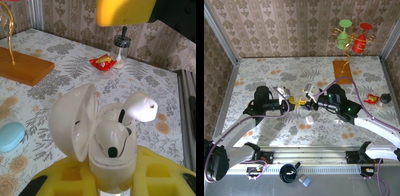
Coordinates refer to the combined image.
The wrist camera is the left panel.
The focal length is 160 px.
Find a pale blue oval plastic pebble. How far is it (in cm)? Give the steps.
Position in the image: (8, 136)
Edge pixels: (0, 128), (17, 145)
Span in the image = √((17 − 0)² + (145 − 128)²) = 24 px
Physical span ≈ 4.6 cm
Depth = focal length × physical span ÷ span in the image = 160 × 4.6 ÷ 24 = 30.7 cm
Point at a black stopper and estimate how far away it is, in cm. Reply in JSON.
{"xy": [122, 41], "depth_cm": 55.1}
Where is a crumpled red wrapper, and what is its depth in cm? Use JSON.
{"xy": [103, 62], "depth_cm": 55.7}
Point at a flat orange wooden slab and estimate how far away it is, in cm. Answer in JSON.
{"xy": [15, 66], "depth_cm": 47.3}
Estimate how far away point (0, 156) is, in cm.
28.9
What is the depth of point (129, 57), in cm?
76.5
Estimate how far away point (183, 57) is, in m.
0.691
